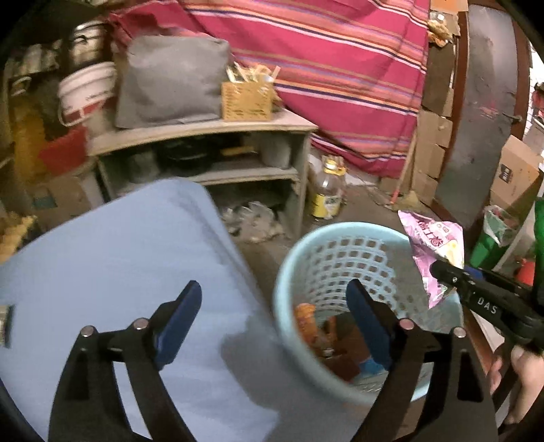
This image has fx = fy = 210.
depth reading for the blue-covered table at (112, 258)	237 millimeters
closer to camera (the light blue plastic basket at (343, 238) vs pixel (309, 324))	pixel (309, 324)
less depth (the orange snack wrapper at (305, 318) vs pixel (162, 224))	the orange snack wrapper at (305, 318)
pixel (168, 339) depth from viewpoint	65 millimeters
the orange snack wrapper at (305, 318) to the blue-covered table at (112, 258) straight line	278 millimeters
